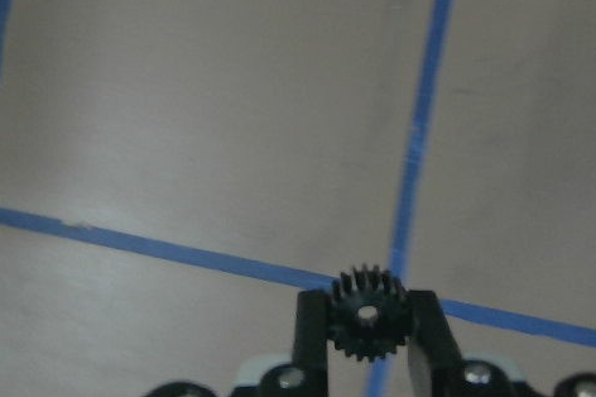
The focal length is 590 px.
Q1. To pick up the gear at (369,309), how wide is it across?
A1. 2.0 cm.

